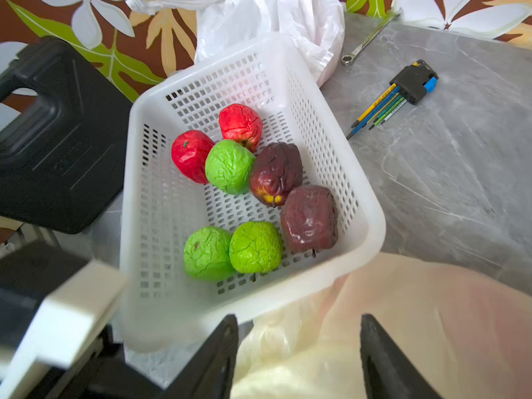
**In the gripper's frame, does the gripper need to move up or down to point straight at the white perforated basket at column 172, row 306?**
down

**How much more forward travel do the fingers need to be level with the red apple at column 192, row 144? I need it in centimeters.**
approx. 26.1 cm

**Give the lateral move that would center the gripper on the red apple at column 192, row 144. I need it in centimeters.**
left 15.4 cm

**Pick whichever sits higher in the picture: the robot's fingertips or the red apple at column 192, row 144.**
the red apple at column 192, row 144

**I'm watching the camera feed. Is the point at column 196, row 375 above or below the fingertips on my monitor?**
below

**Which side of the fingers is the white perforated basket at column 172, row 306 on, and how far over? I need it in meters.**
left 0.136 m

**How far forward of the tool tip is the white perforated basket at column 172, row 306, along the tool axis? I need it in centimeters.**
approx. 10.5 cm

